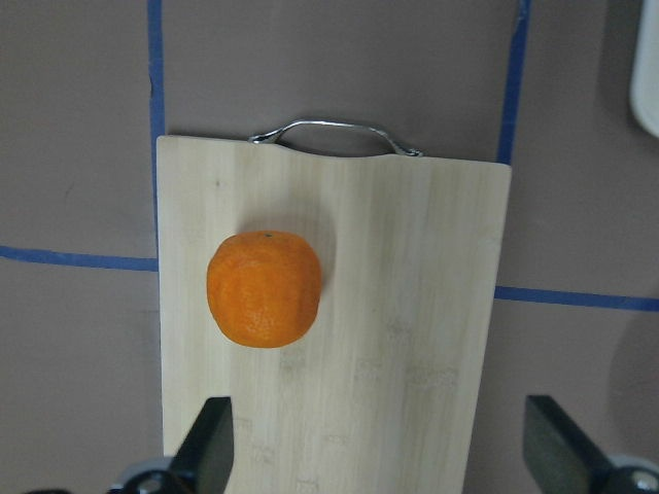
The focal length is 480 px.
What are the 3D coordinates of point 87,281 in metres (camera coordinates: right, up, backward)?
(-0.190, -0.025, -0.370)

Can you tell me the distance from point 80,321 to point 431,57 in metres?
0.330

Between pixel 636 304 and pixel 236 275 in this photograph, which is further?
pixel 636 304

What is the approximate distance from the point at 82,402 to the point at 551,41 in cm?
44.7

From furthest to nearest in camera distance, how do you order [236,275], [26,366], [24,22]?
[26,366] > [24,22] > [236,275]

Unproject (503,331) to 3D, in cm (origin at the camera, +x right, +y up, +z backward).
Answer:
(12.8, -6.2, -35.8)

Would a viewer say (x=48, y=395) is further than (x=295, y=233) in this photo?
Yes

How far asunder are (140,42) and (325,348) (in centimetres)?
25.1

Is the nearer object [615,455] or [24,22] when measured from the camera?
[24,22]

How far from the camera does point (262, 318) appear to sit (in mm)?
277

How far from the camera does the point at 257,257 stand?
0.915ft

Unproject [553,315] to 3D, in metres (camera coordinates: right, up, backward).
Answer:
(0.164, -0.049, -0.353)

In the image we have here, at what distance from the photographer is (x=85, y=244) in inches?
14.27

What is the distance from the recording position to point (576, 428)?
4.92 inches

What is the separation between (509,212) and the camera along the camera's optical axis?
33.7 centimetres

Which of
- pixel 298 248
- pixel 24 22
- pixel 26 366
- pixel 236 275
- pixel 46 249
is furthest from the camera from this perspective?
pixel 26 366

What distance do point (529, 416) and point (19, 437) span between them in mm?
443

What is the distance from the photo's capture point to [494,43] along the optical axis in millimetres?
310

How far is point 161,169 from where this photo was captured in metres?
0.336

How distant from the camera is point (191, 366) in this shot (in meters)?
0.372

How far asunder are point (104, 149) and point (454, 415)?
0.327m

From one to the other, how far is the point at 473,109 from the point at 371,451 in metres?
0.269

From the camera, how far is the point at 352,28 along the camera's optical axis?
0.313 metres
